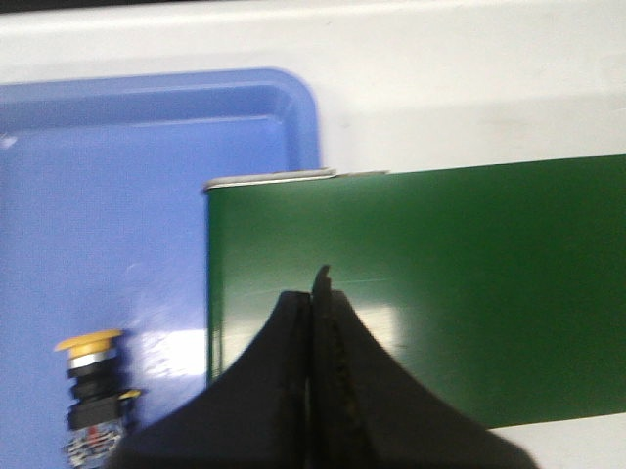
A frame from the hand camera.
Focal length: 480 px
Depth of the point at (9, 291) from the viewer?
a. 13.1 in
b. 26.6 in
a.
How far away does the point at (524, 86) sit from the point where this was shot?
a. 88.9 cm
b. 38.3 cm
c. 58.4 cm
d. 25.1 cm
b.
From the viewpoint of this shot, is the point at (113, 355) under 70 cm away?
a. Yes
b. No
a.
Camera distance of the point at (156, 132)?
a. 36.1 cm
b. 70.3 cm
a.
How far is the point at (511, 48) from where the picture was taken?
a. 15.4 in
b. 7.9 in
a.
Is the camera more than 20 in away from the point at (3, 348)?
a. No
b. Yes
a.
